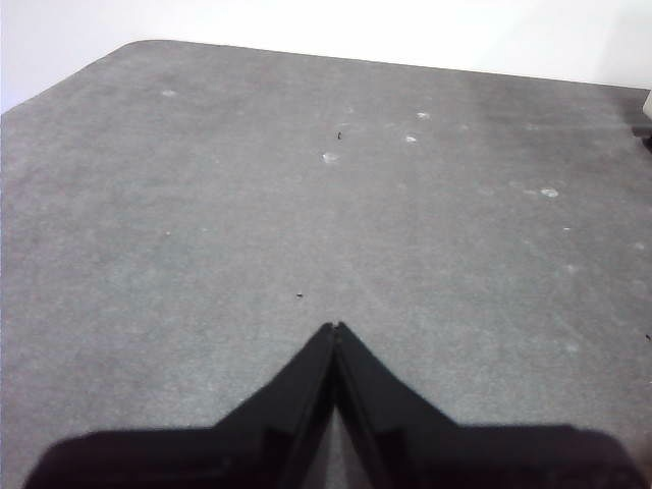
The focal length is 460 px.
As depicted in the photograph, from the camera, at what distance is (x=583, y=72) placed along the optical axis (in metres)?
0.694

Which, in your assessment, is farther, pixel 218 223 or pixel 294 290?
pixel 218 223

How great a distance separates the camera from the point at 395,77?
0.646 m

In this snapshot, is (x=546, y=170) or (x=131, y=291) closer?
(x=131, y=291)

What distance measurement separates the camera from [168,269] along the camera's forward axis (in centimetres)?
30.6

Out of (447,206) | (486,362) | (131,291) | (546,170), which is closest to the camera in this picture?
(486,362)

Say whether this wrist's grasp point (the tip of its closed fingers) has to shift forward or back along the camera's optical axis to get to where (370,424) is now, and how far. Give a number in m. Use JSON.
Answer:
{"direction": "back", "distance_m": 0.044}

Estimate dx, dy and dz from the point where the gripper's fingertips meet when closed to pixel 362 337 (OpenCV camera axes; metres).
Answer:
(0.016, 0.025, 0.148)

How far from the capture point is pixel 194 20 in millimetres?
682

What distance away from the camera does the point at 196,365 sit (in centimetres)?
24.8

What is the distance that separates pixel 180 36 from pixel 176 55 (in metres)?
0.056

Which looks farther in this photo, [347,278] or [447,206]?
[447,206]

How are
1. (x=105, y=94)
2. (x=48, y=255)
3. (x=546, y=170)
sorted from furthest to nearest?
1. (x=105, y=94)
2. (x=546, y=170)
3. (x=48, y=255)

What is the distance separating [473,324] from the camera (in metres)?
0.286

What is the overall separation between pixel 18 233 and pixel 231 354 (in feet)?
0.619

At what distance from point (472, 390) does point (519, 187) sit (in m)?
0.240

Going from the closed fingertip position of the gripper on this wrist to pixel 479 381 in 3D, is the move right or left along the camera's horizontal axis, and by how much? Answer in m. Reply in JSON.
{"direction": "right", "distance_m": 0.078}

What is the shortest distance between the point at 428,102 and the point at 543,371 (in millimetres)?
407

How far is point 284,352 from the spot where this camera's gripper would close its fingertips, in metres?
0.142

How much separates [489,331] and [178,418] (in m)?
0.182

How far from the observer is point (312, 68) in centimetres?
65.4

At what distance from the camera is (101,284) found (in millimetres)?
290

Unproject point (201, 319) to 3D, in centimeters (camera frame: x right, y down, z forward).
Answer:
(-7.8, 4.4, 27.4)

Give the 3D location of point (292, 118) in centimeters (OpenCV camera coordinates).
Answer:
(-4.5, -14.0, 51.2)

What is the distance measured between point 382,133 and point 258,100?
158 mm

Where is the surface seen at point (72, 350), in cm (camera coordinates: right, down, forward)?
(-14.0, 5.7, 25.0)

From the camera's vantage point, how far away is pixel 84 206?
1.162 feet
